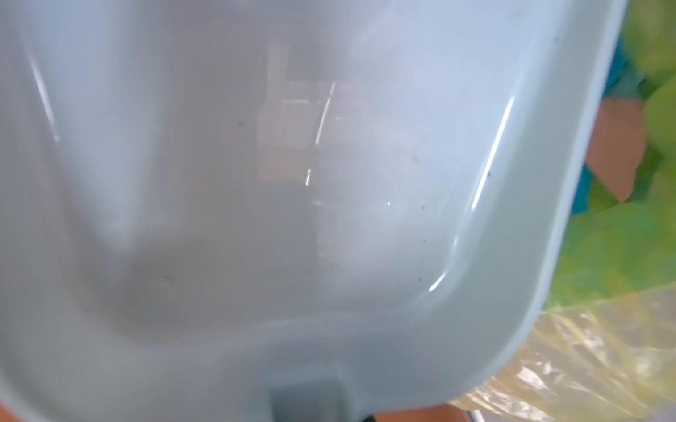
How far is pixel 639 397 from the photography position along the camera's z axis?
0.395 ft

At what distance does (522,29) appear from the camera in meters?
0.08

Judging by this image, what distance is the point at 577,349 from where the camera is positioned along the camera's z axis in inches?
4.96

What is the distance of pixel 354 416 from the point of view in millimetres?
78

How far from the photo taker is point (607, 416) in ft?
0.43

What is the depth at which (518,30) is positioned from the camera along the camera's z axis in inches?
2.99

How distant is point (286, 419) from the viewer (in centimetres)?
6.0

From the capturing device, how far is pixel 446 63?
77 mm

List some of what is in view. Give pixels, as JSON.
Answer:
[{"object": "pale-blue plastic dustpan", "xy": [260, 188]}]
